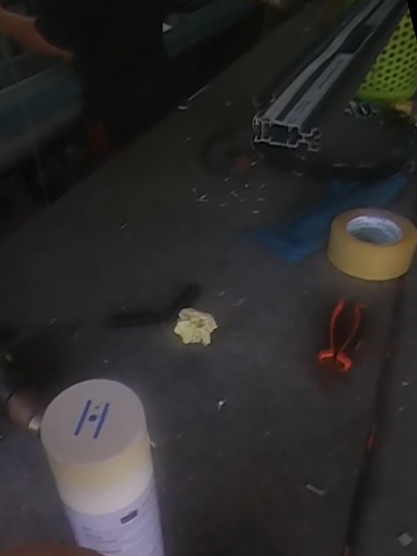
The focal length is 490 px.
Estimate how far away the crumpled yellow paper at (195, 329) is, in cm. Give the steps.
Edges: (174, 327), (217, 327)
Physical size ≈ 5.3 cm
Size in the image = 217 − 174 = 43 px
Distance from the camera = focal length × physical size / size in the image = 490 × 5.3 / 43 = 60.4 cm
